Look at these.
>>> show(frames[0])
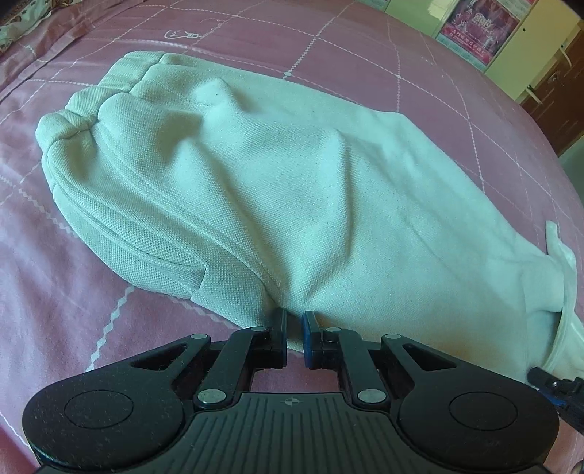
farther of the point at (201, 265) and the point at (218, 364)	the point at (201, 265)
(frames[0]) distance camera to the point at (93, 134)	14.1cm
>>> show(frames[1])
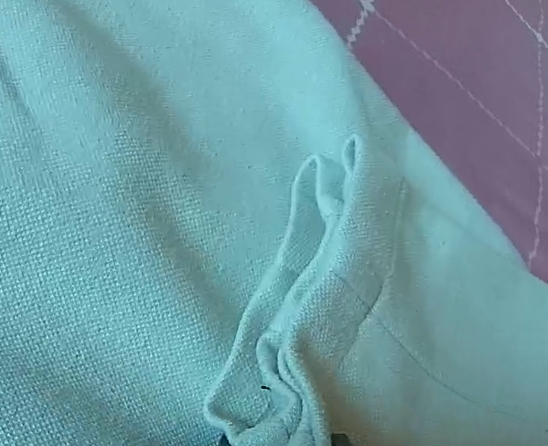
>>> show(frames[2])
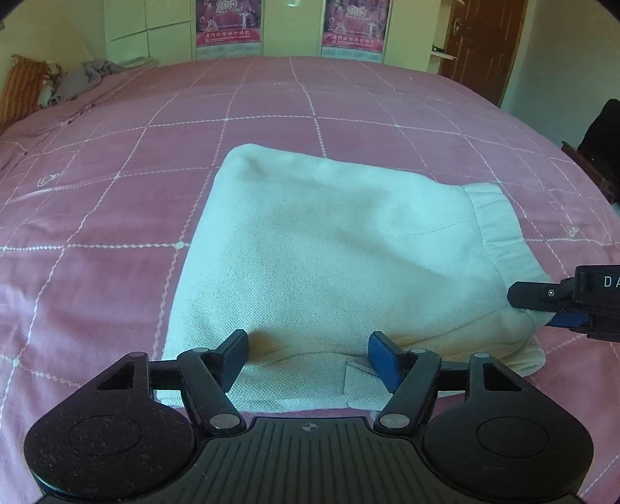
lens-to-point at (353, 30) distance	129.6cm
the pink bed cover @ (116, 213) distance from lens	28.4cm
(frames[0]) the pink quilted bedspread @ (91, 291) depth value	12.6cm
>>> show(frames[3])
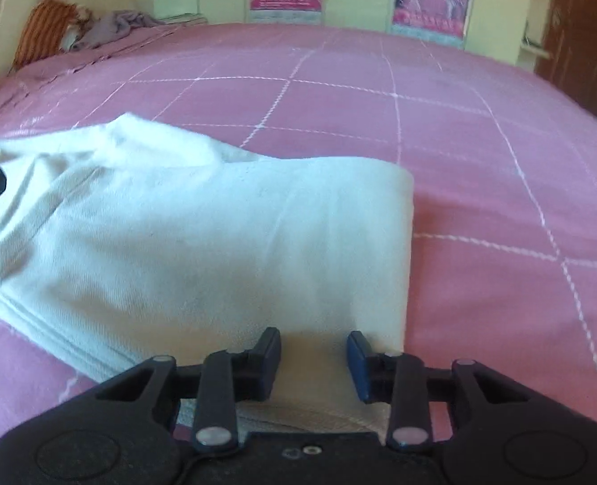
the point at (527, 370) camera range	14.3cm
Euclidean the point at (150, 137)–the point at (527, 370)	36.9cm
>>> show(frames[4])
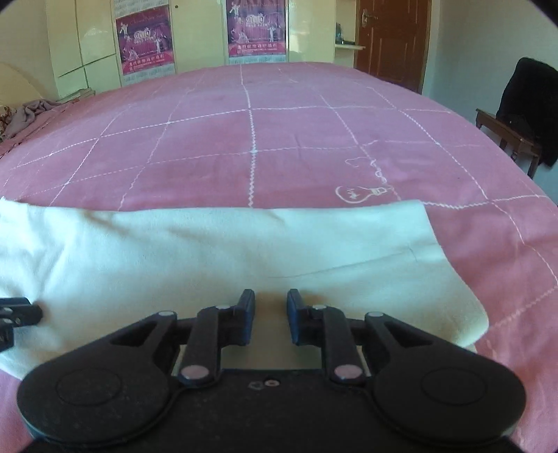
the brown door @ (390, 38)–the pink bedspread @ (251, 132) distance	240.6cm
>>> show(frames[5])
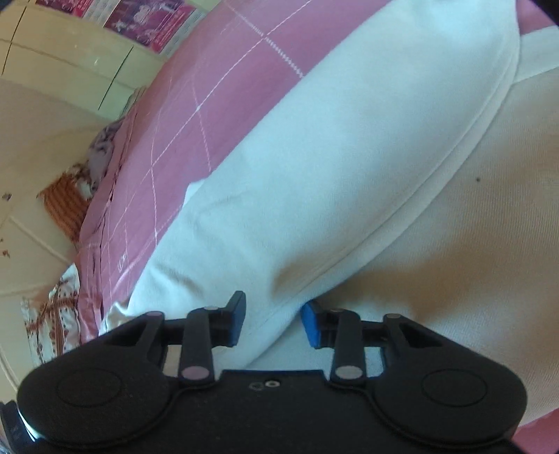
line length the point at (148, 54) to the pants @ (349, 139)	174.6cm
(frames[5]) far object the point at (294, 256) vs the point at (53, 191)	the point at (53, 191)
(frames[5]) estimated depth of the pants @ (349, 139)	13.9cm
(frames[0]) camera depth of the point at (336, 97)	26.1cm
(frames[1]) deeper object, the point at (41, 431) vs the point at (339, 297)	the point at (339, 297)
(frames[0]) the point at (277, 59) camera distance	29.3cm
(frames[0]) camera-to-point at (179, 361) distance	7.3cm
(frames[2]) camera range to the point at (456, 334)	16.8cm
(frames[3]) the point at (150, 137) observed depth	30.7cm
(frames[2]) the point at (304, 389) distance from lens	14.4cm
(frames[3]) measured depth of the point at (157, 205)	21.0cm
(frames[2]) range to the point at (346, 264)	19.2cm
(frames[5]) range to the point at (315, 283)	13.5cm
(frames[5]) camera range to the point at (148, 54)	120.2cm
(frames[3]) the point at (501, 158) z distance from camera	32.9cm
